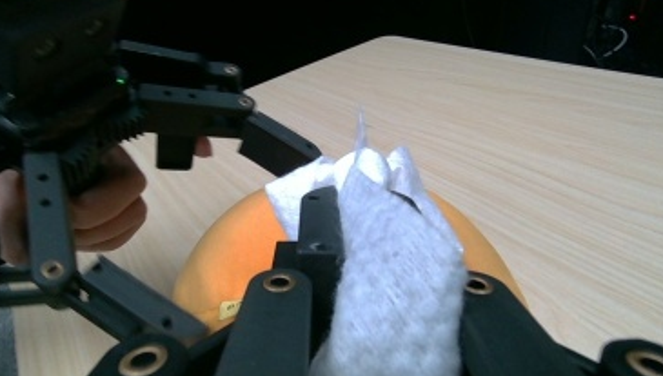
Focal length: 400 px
Input: Distance of the wipe seen at (393, 273) relative to the plush seen at (220, 264)?
Output: About 7.7 cm.
Input: Find out if the plush seen at (220, 264) is farther than 5 cm from the camera
Output: Yes.
Input: distance from camera to the wipe seen at (393, 273)?
Output: About 6.8 cm.
Input: I'd like the distance from the camera to the surface at (549, 84).
Output: About 45.0 cm.
Input: Using depth, how far is the surface at (496, 242) from the surface at (549, 84)?
Output: About 27.4 cm.
